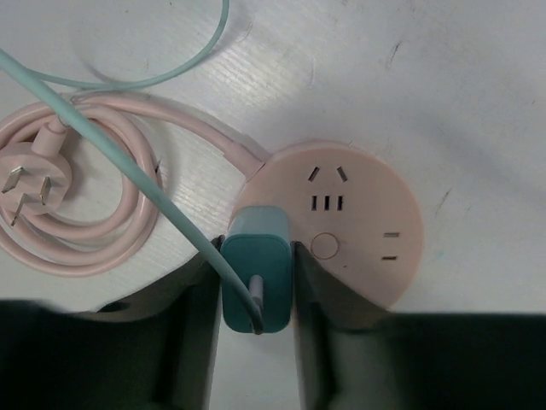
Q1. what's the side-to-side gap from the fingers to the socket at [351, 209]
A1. Right: 44 millimetres.

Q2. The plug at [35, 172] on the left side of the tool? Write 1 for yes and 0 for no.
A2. 1

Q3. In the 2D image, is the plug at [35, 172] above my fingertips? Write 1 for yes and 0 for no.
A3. 1.

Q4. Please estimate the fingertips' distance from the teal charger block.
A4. 30 millimetres.

